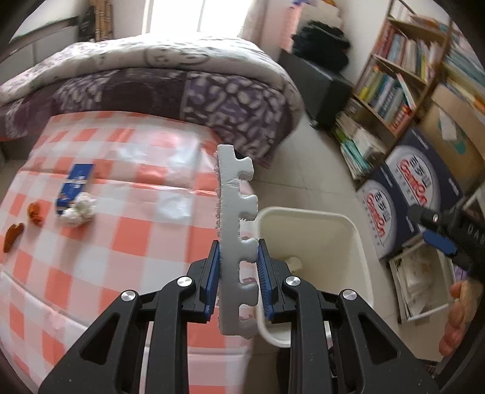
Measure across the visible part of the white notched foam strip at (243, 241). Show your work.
Physical span ≈ 2.4 cm
Opposite edges: (219, 241), (257, 241)
Span in the image = 257 - 219 = 38 px
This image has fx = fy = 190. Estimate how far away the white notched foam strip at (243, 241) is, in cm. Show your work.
Depth = focal length * physical span / span in the image = 190 * 2.4 / 38 = 12.0 cm
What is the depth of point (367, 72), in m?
0.700
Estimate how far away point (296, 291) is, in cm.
6.9
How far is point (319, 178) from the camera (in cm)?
84.5
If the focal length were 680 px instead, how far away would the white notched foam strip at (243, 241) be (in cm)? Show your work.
Depth = focal length * physical span / span in the image = 680 * 2.4 / 38 = 42.9 cm
